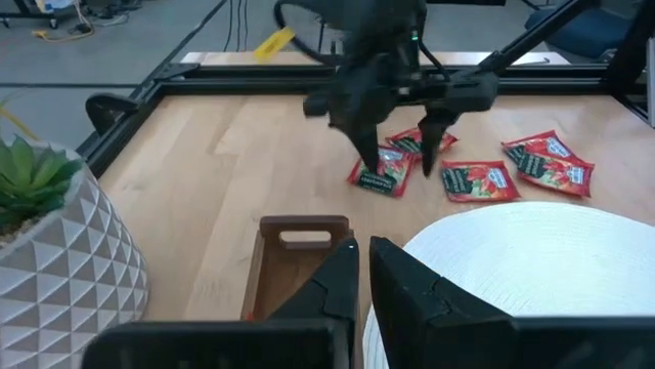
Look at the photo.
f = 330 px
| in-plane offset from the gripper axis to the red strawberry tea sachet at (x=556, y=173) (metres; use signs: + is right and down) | 0.24, 0.06 |
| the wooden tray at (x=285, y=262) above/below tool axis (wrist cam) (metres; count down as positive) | 0.10 |
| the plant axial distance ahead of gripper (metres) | 0.09 |
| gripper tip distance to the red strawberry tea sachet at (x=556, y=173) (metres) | 0.36 |
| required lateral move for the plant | left |
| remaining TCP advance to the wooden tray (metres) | 0.15 |
